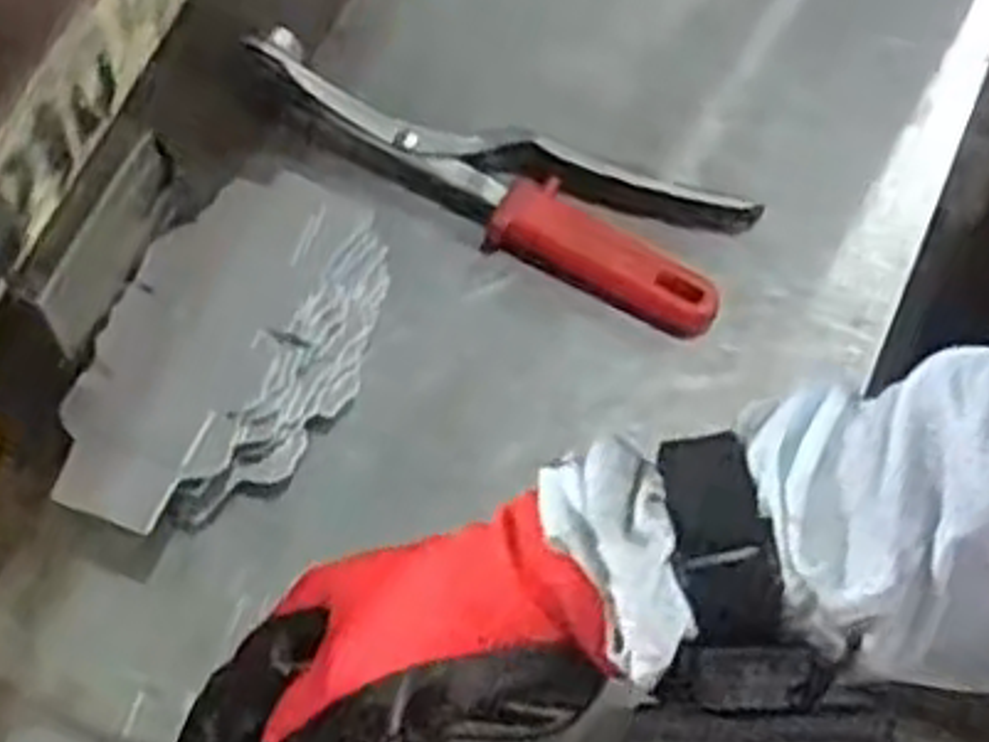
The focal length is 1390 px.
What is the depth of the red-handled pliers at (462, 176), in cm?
53.9
